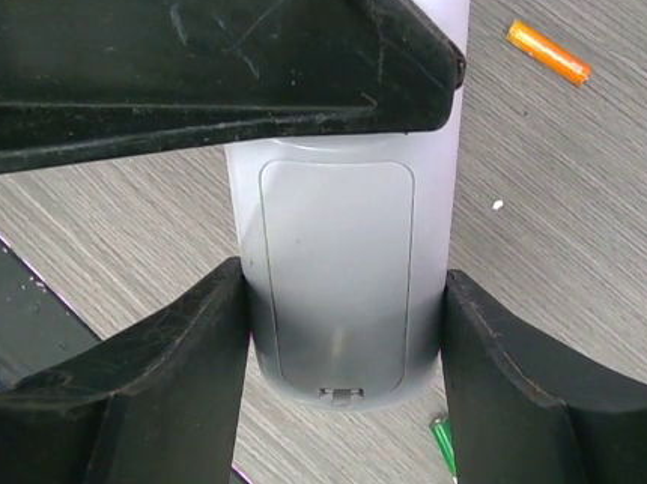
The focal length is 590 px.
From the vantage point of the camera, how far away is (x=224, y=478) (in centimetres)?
11.5

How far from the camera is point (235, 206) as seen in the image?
0.118 m

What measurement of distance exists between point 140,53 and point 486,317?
0.232ft

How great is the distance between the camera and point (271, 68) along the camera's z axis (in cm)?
8.2

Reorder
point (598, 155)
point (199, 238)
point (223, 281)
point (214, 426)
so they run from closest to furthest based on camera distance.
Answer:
point (214, 426)
point (223, 281)
point (598, 155)
point (199, 238)

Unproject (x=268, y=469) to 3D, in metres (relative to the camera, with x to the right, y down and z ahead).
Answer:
(-0.028, 0.115, 0.308)

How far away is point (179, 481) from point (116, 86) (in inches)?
2.23

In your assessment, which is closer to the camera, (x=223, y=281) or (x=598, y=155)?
(x=223, y=281)

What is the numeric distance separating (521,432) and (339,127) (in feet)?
0.158

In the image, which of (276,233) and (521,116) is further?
(521,116)

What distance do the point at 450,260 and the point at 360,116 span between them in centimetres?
20.7

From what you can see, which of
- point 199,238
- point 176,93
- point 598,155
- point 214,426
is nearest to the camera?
point 176,93

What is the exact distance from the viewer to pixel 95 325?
0.324m

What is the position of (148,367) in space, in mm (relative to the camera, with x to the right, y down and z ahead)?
(-24, 17, 83)

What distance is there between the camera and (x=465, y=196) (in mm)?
281

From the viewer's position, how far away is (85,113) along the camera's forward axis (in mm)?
83

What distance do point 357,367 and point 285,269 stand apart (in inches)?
1.05

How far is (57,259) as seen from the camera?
1.072 ft

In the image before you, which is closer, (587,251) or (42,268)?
(587,251)

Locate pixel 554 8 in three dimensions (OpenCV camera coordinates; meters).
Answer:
(0.110, -0.112, 0.268)

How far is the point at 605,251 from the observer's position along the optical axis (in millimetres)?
269

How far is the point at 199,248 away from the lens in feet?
1.016

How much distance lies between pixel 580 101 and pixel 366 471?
208mm
